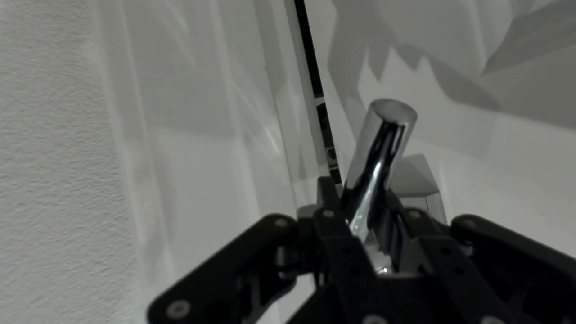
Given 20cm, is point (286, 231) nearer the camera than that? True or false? True
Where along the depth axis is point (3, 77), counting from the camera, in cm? Somewhere near 28.8cm.
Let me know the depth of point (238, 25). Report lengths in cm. Looks like 23.9cm.
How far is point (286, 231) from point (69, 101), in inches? Estimated: 11.5in.
